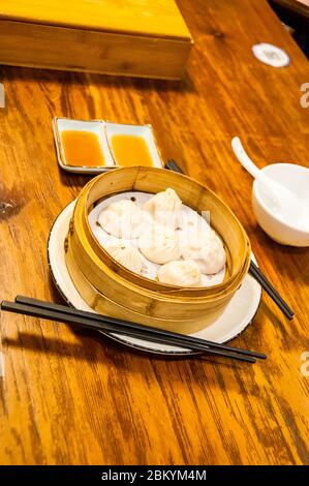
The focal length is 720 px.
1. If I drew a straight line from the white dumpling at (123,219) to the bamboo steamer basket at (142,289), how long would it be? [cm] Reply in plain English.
Estimated: 10.0 centimeters.
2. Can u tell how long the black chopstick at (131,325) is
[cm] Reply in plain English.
Probably 22.3 centimeters.
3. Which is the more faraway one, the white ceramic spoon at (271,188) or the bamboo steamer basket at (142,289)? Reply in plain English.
the white ceramic spoon
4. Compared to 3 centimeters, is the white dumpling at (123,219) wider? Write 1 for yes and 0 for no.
1
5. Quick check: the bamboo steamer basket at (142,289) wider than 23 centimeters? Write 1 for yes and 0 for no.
0
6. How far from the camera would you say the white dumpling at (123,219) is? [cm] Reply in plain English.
Roughly 69.1 centimeters from the viewpoint.
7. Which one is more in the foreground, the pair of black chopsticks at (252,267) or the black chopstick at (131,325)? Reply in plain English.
Closer: the black chopstick
